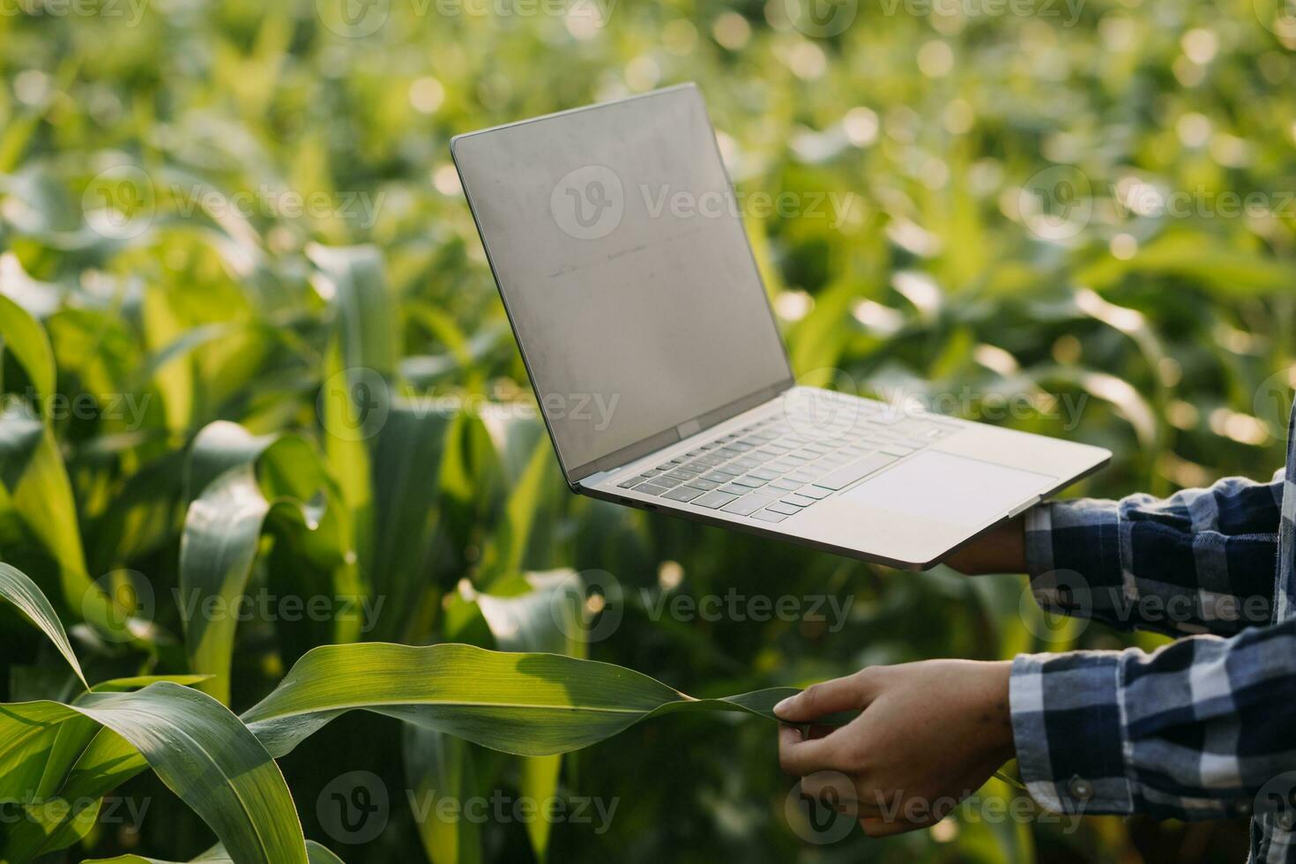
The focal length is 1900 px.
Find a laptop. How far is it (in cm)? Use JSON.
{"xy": [711, 353], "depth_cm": 126.8}
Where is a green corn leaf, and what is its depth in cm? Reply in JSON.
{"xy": [476, 697], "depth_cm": 107.8}
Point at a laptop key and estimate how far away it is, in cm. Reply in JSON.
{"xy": [854, 472], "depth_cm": 116.6}
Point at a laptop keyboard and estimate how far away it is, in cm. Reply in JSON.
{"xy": [788, 460], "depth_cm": 118.8}
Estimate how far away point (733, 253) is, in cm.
130.7
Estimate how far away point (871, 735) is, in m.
0.994
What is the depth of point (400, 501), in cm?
138.6
